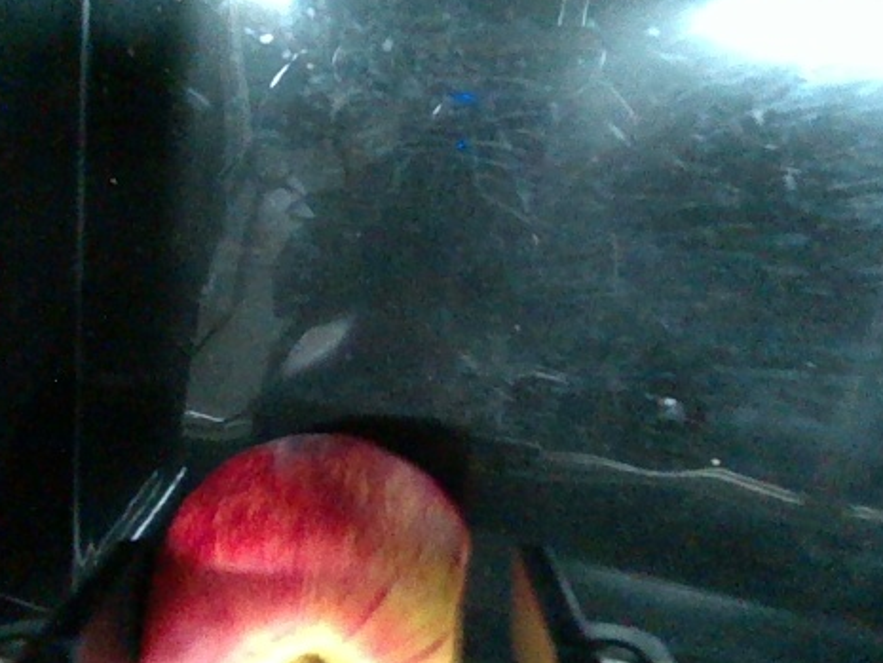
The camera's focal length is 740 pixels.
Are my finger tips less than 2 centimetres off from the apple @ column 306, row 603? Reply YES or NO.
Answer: NO
